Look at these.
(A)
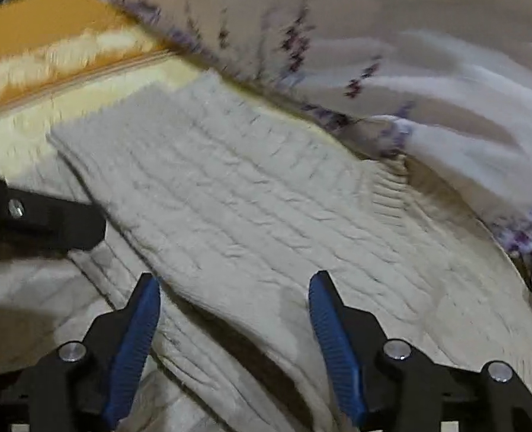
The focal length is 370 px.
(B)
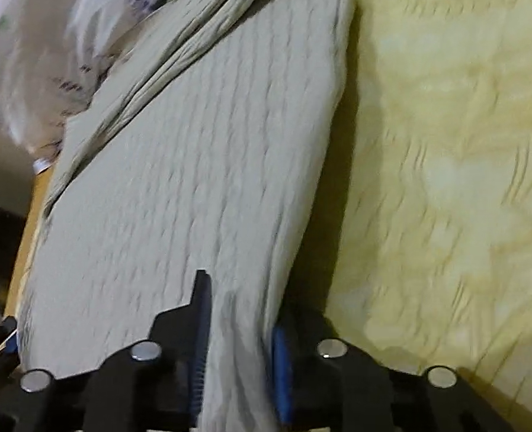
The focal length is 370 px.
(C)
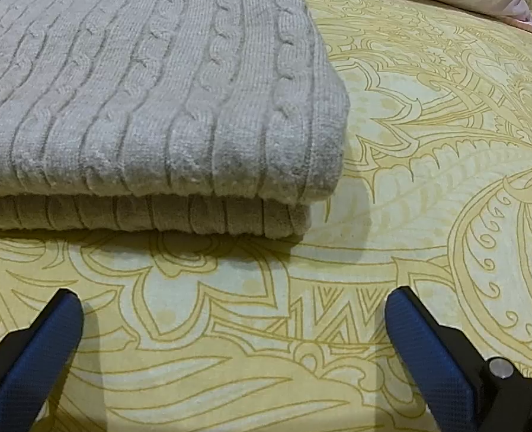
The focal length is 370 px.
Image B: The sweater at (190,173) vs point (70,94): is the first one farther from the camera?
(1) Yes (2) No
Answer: (2) No
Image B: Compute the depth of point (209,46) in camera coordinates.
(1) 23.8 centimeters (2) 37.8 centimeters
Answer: (1) 23.8 centimeters
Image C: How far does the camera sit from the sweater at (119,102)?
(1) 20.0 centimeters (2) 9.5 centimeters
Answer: (2) 9.5 centimeters
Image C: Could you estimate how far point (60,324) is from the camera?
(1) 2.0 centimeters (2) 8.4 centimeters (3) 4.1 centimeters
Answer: (2) 8.4 centimeters
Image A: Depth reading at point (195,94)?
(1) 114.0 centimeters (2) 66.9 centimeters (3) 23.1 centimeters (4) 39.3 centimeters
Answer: (3) 23.1 centimeters
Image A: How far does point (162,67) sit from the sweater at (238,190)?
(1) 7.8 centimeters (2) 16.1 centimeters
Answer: (2) 16.1 centimeters
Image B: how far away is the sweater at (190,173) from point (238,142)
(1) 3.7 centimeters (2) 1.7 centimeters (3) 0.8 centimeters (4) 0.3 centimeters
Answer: (1) 3.7 centimeters
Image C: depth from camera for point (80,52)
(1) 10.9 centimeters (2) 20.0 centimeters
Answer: (1) 10.9 centimeters
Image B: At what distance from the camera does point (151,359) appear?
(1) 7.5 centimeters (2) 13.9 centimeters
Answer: (1) 7.5 centimeters
